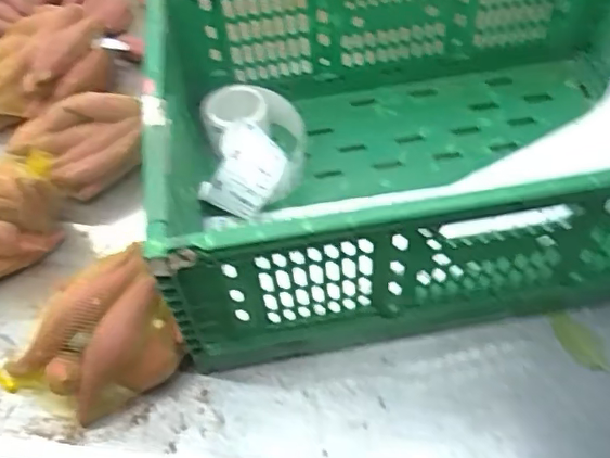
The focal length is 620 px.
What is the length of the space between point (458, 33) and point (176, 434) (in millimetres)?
572

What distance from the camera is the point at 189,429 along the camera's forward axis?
594 mm

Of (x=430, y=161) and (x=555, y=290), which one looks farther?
(x=430, y=161)

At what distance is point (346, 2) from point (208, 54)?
178 mm

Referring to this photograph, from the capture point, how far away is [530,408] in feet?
1.93

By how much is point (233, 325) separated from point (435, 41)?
1.482 ft

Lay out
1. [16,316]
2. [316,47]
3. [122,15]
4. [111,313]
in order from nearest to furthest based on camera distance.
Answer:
[111,313] → [16,316] → [316,47] → [122,15]

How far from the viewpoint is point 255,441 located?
58.5cm

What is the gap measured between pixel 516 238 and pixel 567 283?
0.12m

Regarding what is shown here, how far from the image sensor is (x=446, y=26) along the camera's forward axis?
0.76 metres

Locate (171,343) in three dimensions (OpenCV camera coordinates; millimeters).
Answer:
(-123, 104, 576)

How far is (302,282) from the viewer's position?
1.754 ft

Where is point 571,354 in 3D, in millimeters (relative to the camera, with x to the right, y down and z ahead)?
(261, 121, 609)

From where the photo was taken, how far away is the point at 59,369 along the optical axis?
560mm

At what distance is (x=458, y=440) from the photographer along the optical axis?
0.58 m

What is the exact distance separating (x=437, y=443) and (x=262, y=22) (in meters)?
0.49

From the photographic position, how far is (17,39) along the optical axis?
83.0 centimetres

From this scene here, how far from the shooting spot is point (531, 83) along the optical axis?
0.82 m

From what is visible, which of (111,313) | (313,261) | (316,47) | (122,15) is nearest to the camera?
(313,261)

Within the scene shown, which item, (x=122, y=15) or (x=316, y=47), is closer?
(x=316, y=47)

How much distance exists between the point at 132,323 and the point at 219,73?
34.6cm

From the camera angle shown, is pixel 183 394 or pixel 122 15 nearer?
pixel 183 394

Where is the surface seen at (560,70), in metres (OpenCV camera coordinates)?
(0.351, -0.219, 0.830)
